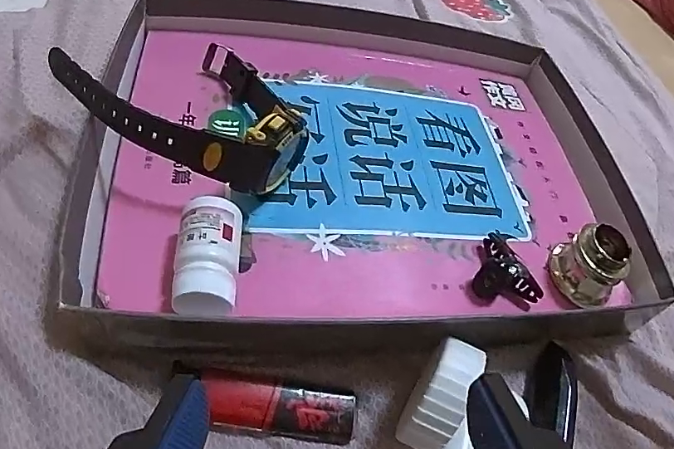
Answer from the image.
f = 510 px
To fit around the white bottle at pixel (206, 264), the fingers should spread 2.5 cm.
